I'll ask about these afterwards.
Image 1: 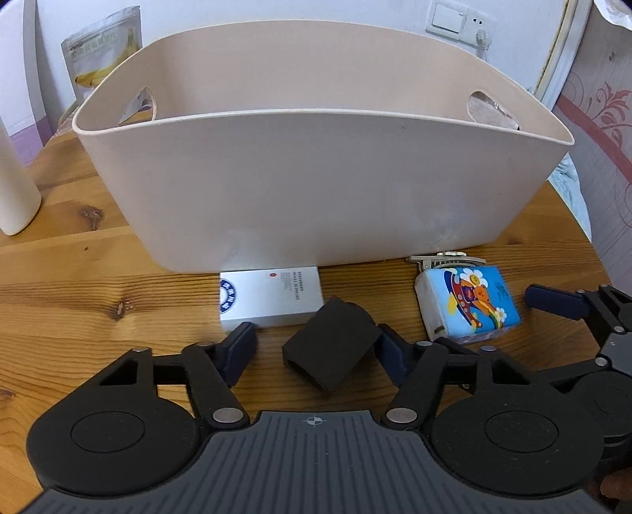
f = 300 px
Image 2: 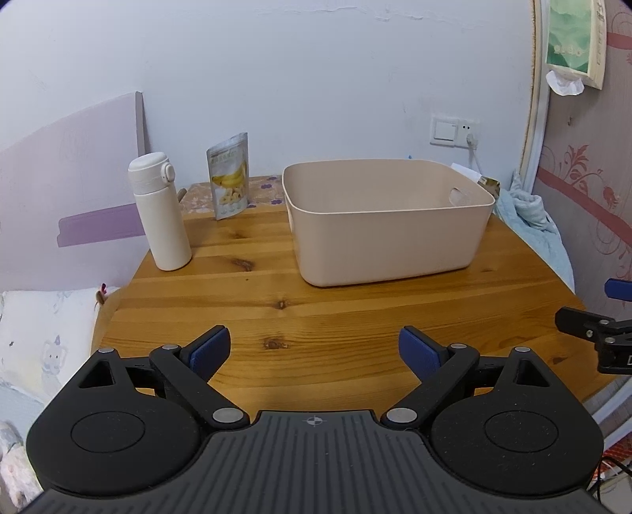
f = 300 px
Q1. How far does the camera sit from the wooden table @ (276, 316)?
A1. 35.3 cm

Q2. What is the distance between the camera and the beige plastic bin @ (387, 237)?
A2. 33.4 cm

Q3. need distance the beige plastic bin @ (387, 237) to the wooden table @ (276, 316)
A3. 16.2 cm

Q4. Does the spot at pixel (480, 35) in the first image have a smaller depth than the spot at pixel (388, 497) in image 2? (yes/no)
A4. no

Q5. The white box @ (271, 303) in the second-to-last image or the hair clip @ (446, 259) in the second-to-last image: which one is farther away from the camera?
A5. the hair clip

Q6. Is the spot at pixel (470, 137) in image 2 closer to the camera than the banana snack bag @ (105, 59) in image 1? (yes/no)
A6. no

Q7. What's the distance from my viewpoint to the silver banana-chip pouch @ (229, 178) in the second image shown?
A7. 53.8 cm

